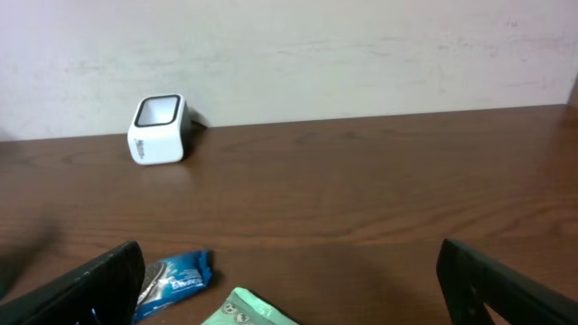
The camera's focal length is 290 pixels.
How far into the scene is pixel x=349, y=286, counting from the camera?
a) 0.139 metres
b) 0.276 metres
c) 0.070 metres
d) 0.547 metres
b

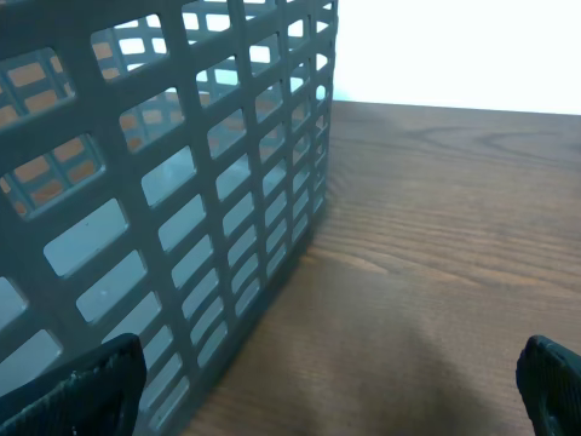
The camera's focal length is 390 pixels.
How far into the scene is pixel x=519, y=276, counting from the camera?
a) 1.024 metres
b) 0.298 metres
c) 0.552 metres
b

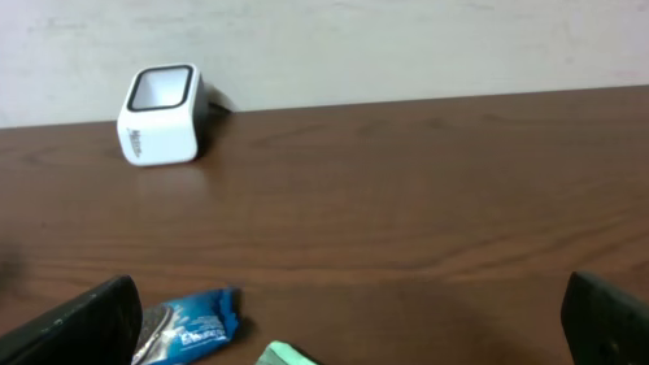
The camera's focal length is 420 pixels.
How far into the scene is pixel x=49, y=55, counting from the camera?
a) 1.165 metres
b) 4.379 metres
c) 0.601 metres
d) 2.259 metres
c

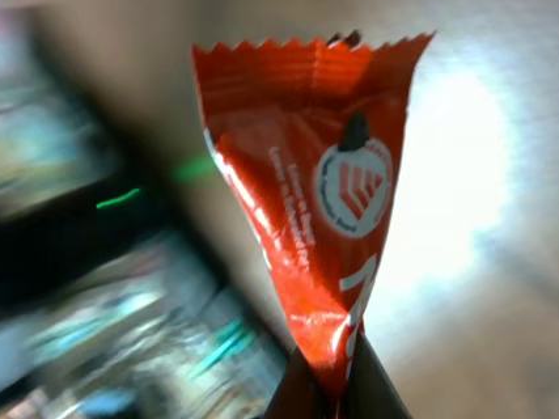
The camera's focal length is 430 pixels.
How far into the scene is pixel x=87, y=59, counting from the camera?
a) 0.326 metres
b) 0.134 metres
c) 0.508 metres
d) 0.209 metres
a

